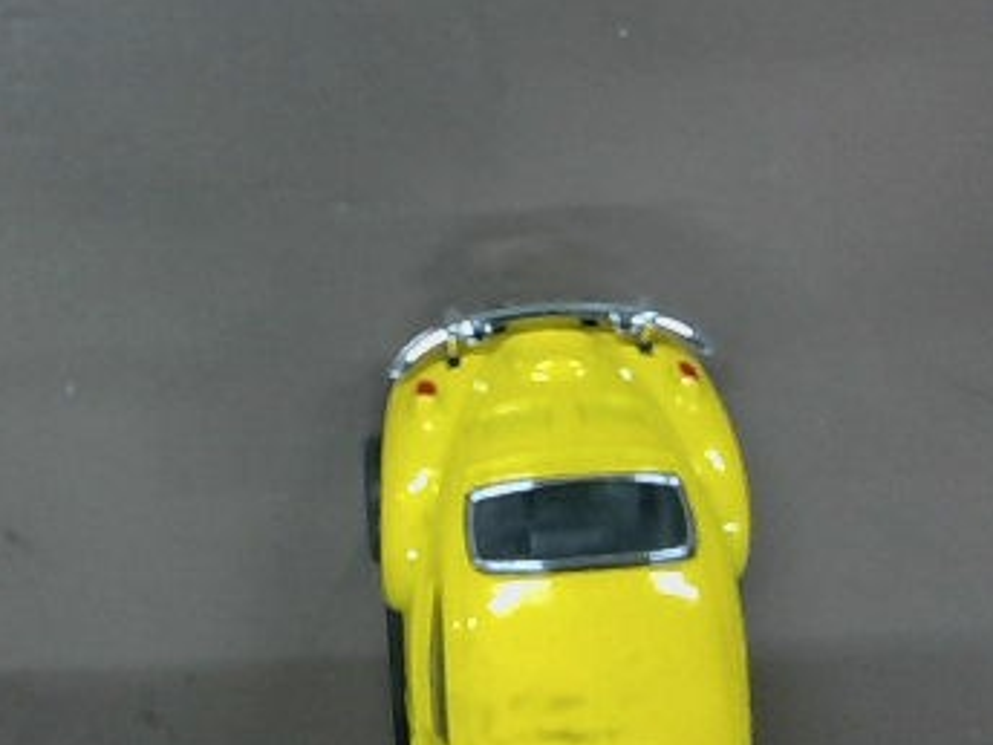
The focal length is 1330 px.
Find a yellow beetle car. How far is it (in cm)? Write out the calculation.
Pixel: (558, 472)
Edge pixels: (398, 688), (747, 676)
Size in pixels = sqrt((747 - 398)**2 + (688 - 676)**2) = 349 px
True size ~ 4.2 cm
Depth = focal length * true size / size in pixels = 1330 * 4.2 / 349 = 16.0 cm
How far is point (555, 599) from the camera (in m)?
0.15
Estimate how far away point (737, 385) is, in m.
0.18
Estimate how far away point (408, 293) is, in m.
0.18
